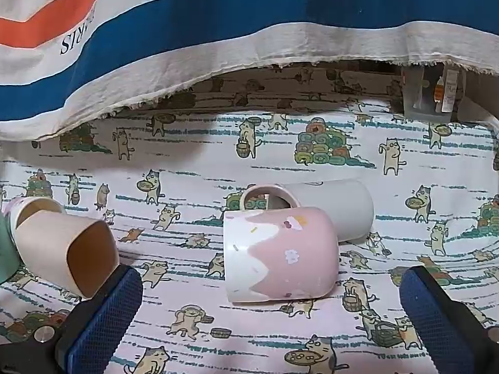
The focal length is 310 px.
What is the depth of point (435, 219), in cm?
39.6
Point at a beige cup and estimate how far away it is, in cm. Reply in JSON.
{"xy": [68, 250], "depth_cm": 22.2}
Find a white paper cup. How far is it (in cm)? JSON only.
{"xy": [346, 200], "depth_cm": 34.9}
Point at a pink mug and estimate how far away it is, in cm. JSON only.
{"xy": [281, 252], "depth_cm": 23.4}
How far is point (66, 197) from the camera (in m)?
0.45
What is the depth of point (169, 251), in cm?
35.1
